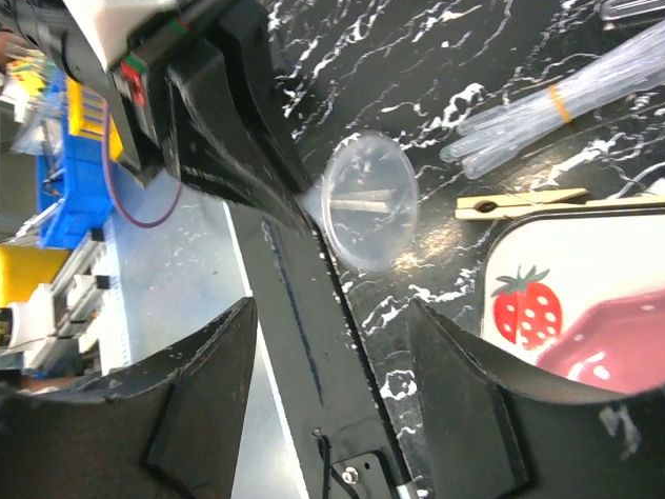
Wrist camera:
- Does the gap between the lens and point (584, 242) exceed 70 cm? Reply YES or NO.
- NO.
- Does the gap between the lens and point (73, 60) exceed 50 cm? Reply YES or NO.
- NO.
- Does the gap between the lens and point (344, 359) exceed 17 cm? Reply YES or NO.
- YES.
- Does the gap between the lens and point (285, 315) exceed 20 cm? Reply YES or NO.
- YES.
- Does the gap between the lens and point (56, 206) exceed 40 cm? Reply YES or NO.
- YES.
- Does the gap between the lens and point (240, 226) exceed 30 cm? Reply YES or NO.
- YES.
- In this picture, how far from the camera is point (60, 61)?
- Around 18.6 cm.
